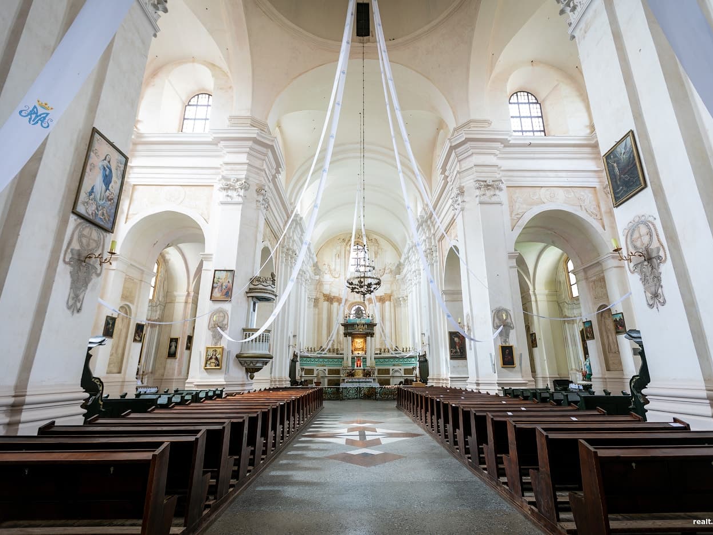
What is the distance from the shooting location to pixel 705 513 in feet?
6.30

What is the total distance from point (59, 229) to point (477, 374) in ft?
28.3

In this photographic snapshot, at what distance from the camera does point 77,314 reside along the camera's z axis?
3519mm

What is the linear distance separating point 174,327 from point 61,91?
1379cm

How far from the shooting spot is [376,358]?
21.0 metres

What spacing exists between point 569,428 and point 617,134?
3.26 metres

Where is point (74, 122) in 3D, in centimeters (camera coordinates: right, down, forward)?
(-261, -134, 345)

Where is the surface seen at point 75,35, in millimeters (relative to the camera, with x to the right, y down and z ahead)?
(-1824, -1508, 2416)

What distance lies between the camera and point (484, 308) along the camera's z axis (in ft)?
30.0

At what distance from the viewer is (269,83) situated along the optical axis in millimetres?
10763

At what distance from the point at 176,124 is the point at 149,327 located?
8259 millimetres

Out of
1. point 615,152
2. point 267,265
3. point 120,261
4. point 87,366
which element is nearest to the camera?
point 615,152

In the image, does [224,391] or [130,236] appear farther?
[130,236]

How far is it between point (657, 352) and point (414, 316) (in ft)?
51.6

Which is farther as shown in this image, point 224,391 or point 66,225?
point 224,391

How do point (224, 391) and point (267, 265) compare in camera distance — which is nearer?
point (224, 391)

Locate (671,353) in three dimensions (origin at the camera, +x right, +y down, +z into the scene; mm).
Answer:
(2929, 800, 3329)

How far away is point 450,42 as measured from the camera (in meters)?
10.4

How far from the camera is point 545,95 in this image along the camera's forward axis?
460 inches

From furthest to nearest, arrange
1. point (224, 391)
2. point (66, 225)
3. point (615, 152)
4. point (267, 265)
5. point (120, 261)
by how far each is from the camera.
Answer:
point (267, 265)
point (120, 261)
point (224, 391)
point (615, 152)
point (66, 225)

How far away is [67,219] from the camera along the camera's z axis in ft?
11.0

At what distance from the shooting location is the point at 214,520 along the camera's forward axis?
2478 millimetres

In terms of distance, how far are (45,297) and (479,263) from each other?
8.56m
